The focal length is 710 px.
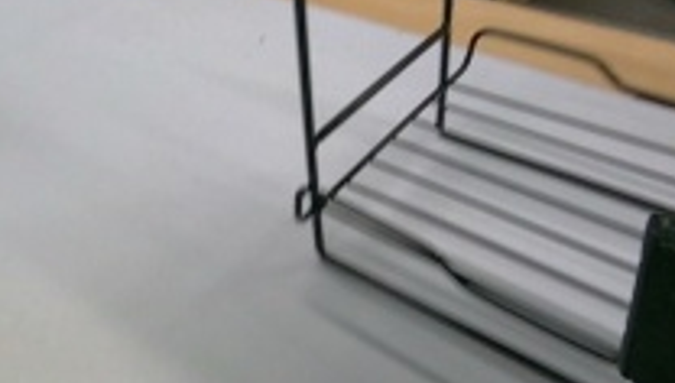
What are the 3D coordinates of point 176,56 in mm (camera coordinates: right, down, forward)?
(-106, -89, 453)

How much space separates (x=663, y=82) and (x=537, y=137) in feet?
0.35

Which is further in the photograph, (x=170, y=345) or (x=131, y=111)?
(x=131, y=111)

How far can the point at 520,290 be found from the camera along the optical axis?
31.0 centimetres

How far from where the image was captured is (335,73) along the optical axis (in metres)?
0.43

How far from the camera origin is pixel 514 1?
160.4 centimetres

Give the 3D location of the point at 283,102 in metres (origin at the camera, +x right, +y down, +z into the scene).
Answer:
(-0.033, -0.052, 0.413)

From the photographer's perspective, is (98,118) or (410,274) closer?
(410,274)

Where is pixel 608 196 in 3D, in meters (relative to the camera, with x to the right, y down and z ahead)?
(0.122, 0.002, 0.351)

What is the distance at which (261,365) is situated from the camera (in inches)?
11.06

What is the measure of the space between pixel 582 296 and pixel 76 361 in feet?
0.69

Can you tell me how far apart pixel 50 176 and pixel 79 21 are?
0.586 feet

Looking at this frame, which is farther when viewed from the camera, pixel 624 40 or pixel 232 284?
pixel 624 40

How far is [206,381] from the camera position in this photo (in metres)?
0.28

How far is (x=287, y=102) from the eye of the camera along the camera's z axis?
0.41 metres

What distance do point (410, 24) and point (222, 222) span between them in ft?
0.78

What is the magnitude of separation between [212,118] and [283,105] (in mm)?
42

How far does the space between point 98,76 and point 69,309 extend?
0.633ft

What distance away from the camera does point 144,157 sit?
379 millimetres

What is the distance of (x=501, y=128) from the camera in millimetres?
390

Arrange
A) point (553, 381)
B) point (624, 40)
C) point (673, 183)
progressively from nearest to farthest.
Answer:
point (553, 381), point (673, 183), point (624, 40)

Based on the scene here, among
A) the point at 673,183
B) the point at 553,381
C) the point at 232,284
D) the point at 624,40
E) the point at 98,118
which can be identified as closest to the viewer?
the point at 553,381

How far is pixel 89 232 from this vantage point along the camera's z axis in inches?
13.25
